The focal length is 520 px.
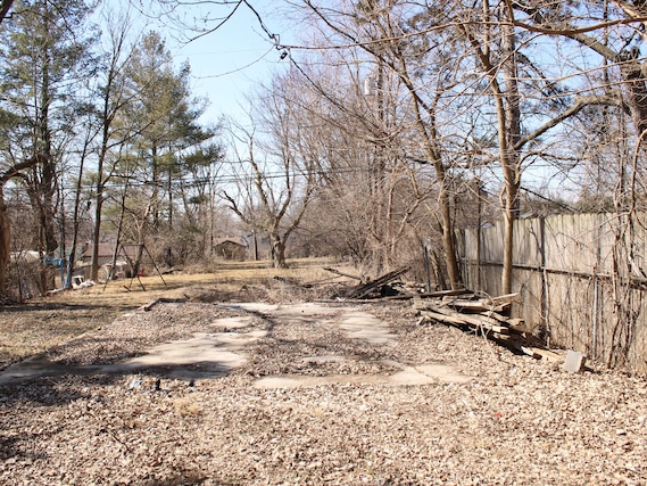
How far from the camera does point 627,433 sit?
3.74m

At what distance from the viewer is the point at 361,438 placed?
12.2 feet

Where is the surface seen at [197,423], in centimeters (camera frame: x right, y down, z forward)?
(-98, 141, 407)

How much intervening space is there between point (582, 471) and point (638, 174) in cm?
379

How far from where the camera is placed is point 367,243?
53.7 feet

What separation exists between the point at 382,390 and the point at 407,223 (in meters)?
9.31

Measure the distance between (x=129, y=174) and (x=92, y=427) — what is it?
24.0m

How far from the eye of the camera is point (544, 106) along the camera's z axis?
918 centimetres

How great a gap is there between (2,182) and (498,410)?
431 inches

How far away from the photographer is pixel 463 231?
11751 millimetres

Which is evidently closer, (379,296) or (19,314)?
(19,314)

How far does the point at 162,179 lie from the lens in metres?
29.0

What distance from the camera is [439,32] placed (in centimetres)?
626

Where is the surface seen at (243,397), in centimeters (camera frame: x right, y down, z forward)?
(-72, 140, 475)

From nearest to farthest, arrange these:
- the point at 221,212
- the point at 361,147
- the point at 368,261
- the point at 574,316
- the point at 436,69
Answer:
1. the point at 574,316
2. the point at 436,69
3. the point at 361,147
4. the point at 368,261
5. the point at 221,212

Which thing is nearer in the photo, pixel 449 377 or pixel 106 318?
pixel 449 377

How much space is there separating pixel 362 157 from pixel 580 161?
10051mm

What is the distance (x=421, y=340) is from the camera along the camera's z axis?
7.48m

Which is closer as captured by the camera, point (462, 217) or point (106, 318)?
point (106, 318)

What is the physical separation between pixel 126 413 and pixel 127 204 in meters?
23.8

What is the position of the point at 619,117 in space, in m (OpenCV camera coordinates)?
(4.18, -1.77, 7.43)

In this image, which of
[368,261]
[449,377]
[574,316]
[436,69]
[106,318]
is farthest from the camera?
[368,261]

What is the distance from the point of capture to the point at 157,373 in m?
5.66
